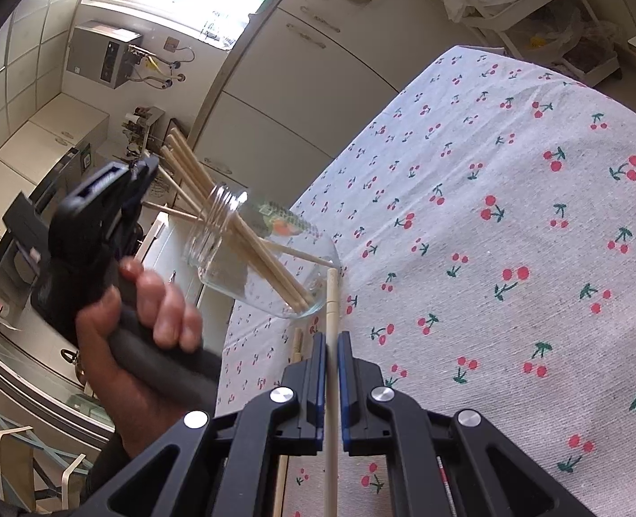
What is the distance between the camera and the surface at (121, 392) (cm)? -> Roughly 12.0 centimeters.
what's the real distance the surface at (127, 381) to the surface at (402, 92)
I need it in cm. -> It's about 37.9 centimeters.
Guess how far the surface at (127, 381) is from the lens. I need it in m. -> Depth: 0.125 meters.
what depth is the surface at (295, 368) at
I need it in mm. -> The depth is 95 millimeters.
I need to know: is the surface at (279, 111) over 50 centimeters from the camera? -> yes
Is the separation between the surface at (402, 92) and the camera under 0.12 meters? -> no
